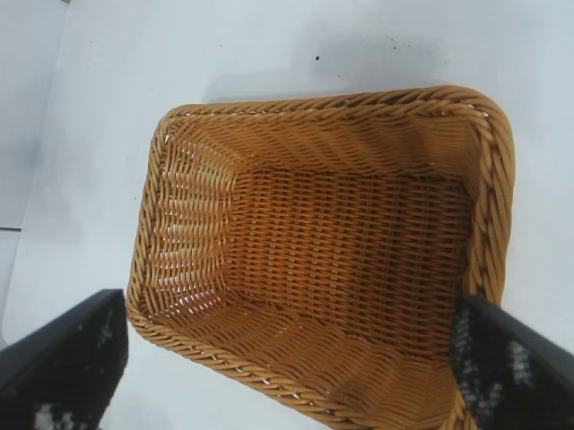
Using depth, how far is the surface at column 21, row 221 from the surface at column 326, row 177? Say it as you would aloud.
Five hundred forty-three millimetres
Quick one: depth of the surface at column 523, row 193? Say it as you would aloud.
Two hundred ninety millimetres
From the camera's point of view, is the surface at column 469, row 50 or the surface at column 21, row 221 farther away?
The surface at column 21, row 221
Now find how far the surface at column 530, row 266 is from the surface at column 523, row 193. Say it as you would aloud.
Forty-five millimetres
